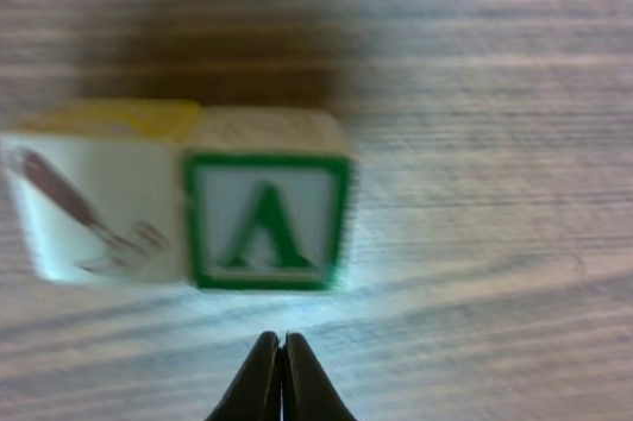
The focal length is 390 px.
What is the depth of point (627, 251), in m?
0.11
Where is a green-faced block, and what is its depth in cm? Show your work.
Location: (268, 186)
Edges: (189, 197), (346, 200)
Size in the image = √((346 - 189)² + (200 - 197)²) = 157 px
Real size ≈ 2.8 cm
Distance from the camera = focal length × real size / size in the image = 390 × 2.8 / 157 = 7.0 cm
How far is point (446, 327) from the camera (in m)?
0.12
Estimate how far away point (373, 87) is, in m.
0.09
